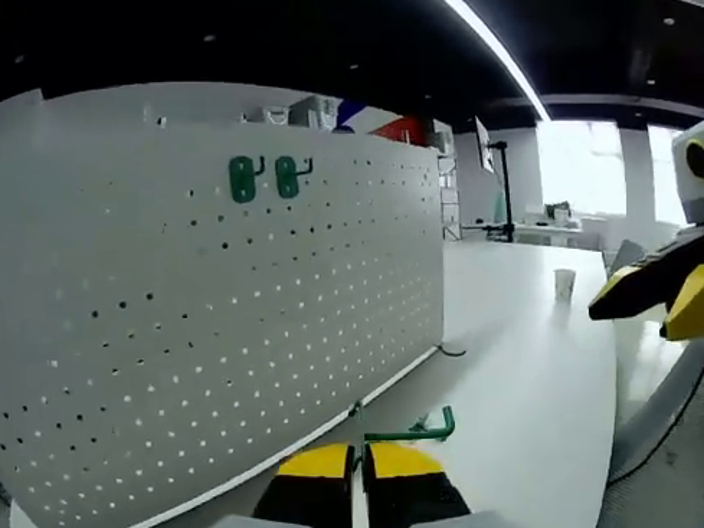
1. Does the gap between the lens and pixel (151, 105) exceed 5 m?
No
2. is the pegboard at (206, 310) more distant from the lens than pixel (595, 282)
No
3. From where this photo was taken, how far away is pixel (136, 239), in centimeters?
The distance between the lens and pixel (136, 239) is 19.8 cm.
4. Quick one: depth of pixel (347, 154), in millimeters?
The distance between the lens and pixel (347, 154) is 357 mm.
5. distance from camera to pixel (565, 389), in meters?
The camera sees pixel (565, 389) at a depth of 0.356 m.
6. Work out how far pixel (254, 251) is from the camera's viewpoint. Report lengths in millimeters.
Relative to the camera, pixel (254, 251) sits at a depth of 279 mm.
